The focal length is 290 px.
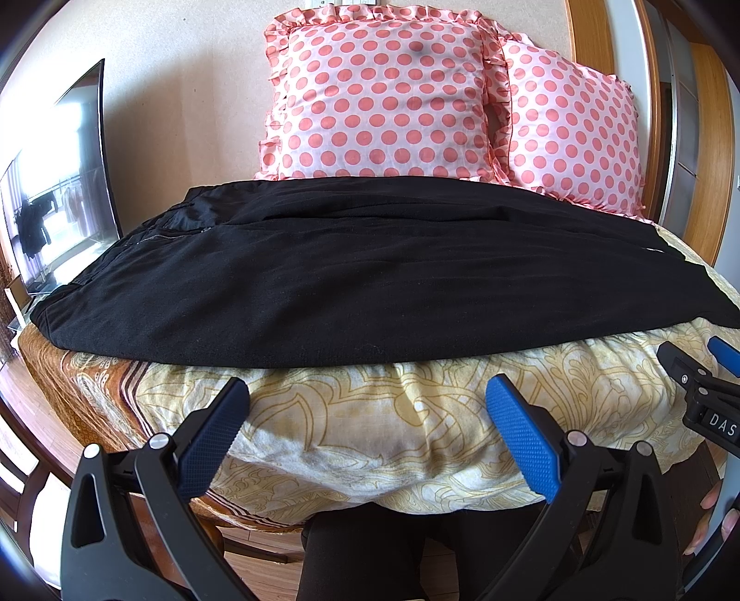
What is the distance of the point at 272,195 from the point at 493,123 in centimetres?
50.9

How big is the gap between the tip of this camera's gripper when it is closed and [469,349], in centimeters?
5.0

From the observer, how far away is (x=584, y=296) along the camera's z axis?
0.168m

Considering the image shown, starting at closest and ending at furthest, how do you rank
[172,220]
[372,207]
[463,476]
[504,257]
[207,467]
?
[207,467], [463,476], [504,257], [372,207], [172,220]

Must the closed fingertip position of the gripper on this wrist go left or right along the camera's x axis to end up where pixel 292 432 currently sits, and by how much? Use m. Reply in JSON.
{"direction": "left", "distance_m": 0.031}

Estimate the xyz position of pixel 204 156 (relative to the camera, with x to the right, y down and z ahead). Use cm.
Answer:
(-43.8, -38.6, 58.9)

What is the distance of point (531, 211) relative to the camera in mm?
305

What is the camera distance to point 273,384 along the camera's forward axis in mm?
118

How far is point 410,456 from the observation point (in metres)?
0.100

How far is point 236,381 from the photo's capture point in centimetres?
9.9

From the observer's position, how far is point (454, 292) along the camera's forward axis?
0.568 feet

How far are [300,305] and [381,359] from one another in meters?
0.061

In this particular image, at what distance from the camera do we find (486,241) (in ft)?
0.810

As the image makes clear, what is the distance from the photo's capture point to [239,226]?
10.46 inches

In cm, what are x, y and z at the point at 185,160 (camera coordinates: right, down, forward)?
(-50.8, -39.0, 58.9)

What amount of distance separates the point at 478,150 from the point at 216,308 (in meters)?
0.522

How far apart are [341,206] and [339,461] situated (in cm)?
25.0

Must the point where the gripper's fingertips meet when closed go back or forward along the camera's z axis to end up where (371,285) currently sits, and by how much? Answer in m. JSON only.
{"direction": "forward", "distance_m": 0.051}

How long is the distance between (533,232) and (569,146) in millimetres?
348

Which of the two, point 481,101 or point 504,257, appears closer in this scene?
point 504,257

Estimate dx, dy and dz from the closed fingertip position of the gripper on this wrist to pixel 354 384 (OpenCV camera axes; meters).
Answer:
(-0.006, 0.001, -0.012)

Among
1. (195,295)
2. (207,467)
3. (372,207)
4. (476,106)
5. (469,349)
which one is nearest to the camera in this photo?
(207,467)

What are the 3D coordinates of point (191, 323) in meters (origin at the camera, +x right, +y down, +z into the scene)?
(-0.102, 0.012, 0.139)

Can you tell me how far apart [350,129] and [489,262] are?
1.269 feet

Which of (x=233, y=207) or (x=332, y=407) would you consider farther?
(x=233, y=207)

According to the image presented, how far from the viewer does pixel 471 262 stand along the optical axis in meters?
0.208

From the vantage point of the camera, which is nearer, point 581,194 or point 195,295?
point 195,295
